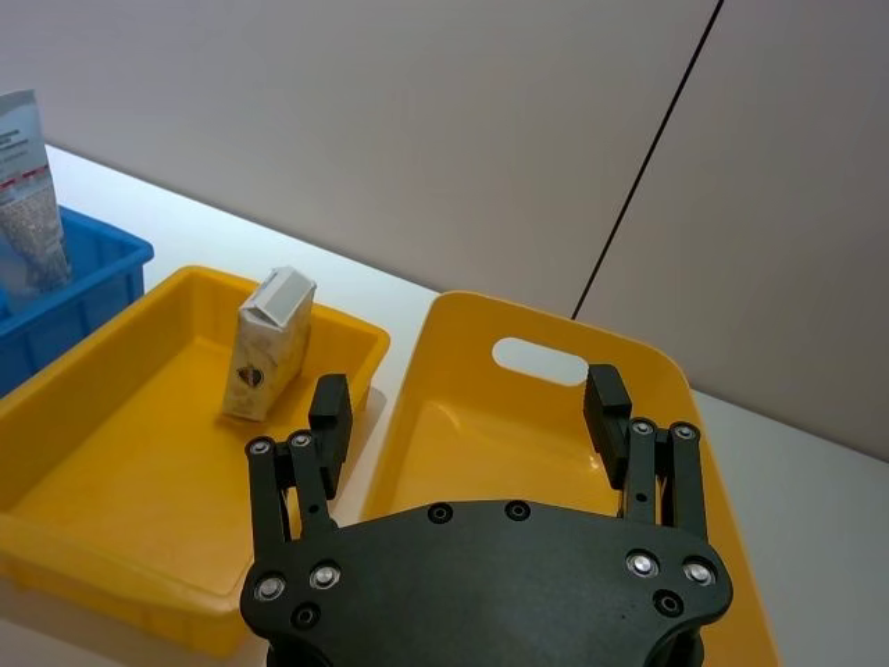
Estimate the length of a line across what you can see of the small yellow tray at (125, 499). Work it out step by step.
Physical span: about 24.7 cm
Opposite edges: (94, 609), (235, 276)
Apparent span = sqrt((235 - 94)^2 + (609 - 276)^2) = 362 px
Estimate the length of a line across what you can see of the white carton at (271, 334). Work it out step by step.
Physical span: about 11.8 cm
Opposite edges: (257, 420), (283, 267)
Apparent span = sqrt((283 - 257)^2 + (420 - 267)^2) = 155 px
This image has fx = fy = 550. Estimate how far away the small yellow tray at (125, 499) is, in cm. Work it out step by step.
Distance = focal length * physical span / apparent span = 550 * 24.7 / 362 = 37.5 cm
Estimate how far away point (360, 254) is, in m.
0.656
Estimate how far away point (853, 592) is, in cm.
44.1
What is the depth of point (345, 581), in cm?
10.7
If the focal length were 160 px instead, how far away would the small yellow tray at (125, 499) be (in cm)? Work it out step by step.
Distance = focal length * physical span / apparent span = 160 * 24.7 / 362 = 10.9 cm
